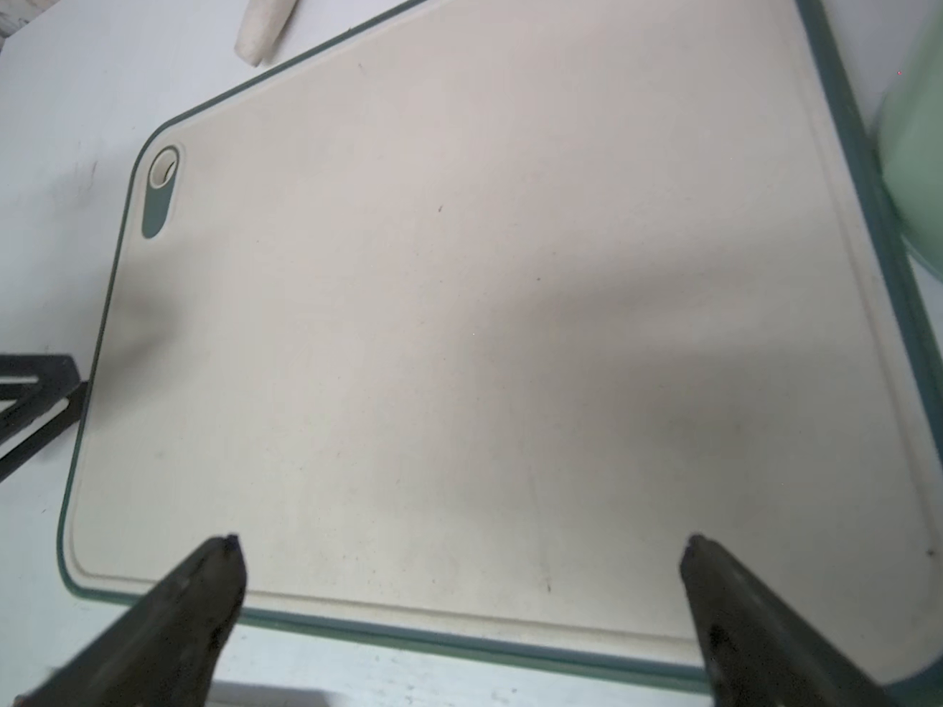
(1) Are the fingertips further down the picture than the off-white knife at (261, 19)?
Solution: Yes
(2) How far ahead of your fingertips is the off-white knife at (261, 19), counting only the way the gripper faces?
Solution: 28.7cm
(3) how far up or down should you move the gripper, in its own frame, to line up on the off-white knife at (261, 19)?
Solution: Up 9.5cm
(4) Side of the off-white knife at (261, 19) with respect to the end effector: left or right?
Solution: Left
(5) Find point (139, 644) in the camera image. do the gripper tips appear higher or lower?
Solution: Higher
